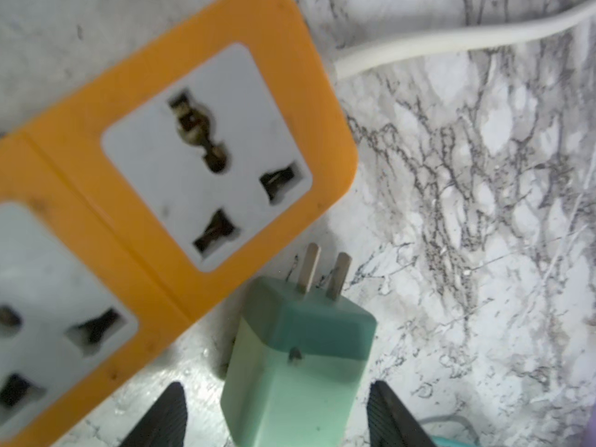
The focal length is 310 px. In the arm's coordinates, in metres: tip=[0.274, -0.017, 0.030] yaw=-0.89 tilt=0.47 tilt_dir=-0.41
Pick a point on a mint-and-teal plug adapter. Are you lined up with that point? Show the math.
Mint-and-teal plug adapter: pixel (297, 371)
Where the gripper would land: (271, 396)
Offset right in the image ≈ 0.007 m
Offset up in the image ≈ 0.010 m
Image right, in the arm's axes = (cos(yaw), sin(yaw)) = (cos(-0.89), sin(-0.89)) = (0.629, -0.777)
Image up, in the arm's axes = (-sin(yaw), cos(yaw)) = (0.777, 0.629)
Move = offset right × image right + offset up × image up = 0.007 × (0.629, -0.777) + 0.010 × (0.777, 0.629) = (0.012, 0.001) m
Goal = tip + move = (0.274, -0.017) + (0.012, 0.001) = (0.286, -0.016) m
Distance to move = √(0.012² + 0.001²) = 0.012 m
Lined up (within 0.02 m)? 0.012 < 0.02, so yes
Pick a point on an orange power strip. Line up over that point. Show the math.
Orange power strip: pixel (88, 208)
Where the gripper would land: (271, 396)
Offset right in the image ≈ -0.041 m
Offset up in the image ≈ 0.061 m
Image right, in the arm's axes = (cos(yaw), sin(yaw)) = (cos(-0.89), sin(-0.89)) = (0.629, -0.777)
Image up, in the arm's axes = (-sin(yaw), cos(yaw)) = (0.777, 0.629)
Move = offset right × image right + offset up × image up = -0.041 × (0.629, -0.777) + 0.061 × (0.777, 0.629) = (0.022, 0.070) m
Goal = tip + move = (0.274, -0.017) + (0.022, 0.070) = (0.296, 0.053) m
Distance to move = √(0.022² + 0.070²) = 0.073 m
Already lined up (within 0.02 m)? 0.073 ≥ 0.02, so no
